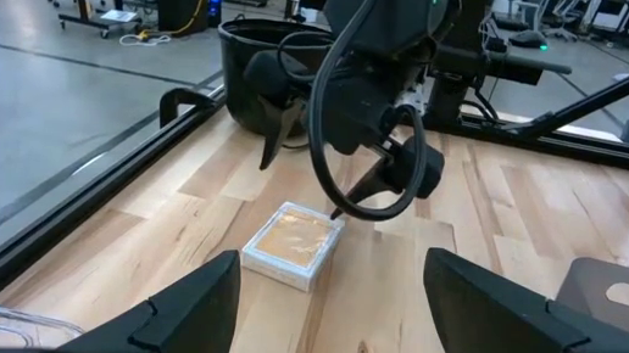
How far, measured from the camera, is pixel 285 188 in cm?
46.7

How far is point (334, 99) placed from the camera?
275 mm

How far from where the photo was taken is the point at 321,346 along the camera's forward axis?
0.287 metres

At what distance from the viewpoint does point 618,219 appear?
509mm

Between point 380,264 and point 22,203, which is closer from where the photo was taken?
point 380,264

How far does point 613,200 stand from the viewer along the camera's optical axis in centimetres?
55.4

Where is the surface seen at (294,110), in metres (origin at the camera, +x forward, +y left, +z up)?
(0.357, 0.018, 0.059)

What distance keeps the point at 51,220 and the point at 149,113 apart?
7.747 ft

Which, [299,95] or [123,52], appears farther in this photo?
[123,52]

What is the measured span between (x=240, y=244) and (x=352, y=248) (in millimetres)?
109

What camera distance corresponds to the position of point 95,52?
332.2 cm

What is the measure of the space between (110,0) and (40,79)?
1.827 metres

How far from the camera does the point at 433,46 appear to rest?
0.295 meters

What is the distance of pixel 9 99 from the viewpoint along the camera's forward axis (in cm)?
239.7

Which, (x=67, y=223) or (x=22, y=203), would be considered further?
(x=22, y=203)

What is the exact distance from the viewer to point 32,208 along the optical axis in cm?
159.4

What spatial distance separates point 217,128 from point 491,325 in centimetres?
54.3

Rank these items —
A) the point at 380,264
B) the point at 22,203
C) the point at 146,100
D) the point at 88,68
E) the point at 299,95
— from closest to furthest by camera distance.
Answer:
the point at 299,95
the point at 380,264
the point at 22,203
the point at 146,100
the point at 88,68

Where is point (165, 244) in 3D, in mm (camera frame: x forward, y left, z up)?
(355, 138, -62)

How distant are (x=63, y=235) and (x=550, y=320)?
1.258ft

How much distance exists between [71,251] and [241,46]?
0.310m

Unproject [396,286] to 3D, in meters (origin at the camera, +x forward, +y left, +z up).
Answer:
(0.352, -0.073, -0.099)

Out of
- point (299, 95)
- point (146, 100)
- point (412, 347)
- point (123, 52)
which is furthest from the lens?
point (123, 52)
